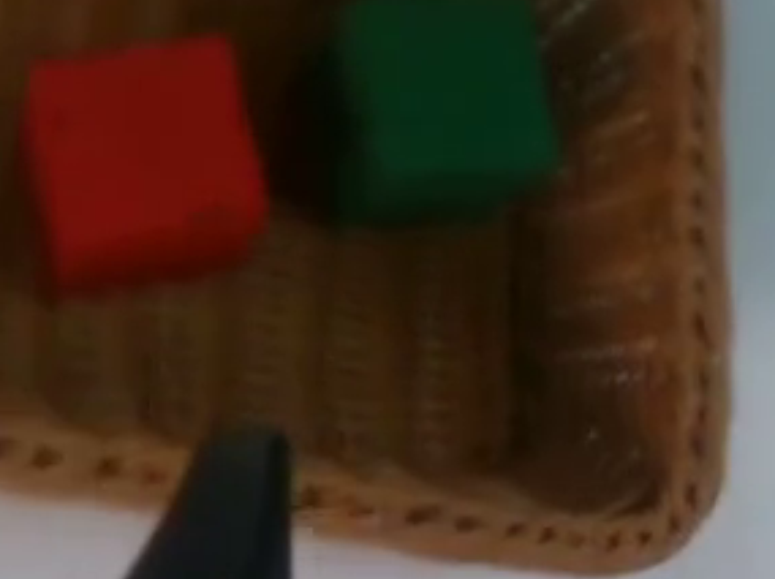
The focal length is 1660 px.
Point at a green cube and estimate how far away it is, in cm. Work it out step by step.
Position in the image: (436, 82)
Opposite edges: (336, 112), (548, 102)
Apparent size = sqrt((548 - 336)^2 + (112 - 102)^2) = 212 px
Physical size: about 5.4 cm
Depth = focal length * physical size / apparent size = 1660 * 5.4 / 212 = 42.3 cm
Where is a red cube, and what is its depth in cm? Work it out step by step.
Position in the image: (145, 169)
Opposite edges: (126, 51), (163, 279)
Apparent size = sqrt((163 - 126)^2 + (279 - 51)^2) = 231 px
Physical size: about 5.8 cm
Depth = focal length * physical size / apparent size = 1660 * 5.8 / 231 = 41.7 cm
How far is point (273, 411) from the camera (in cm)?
42.9
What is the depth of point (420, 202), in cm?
43.1
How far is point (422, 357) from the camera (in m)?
0.445
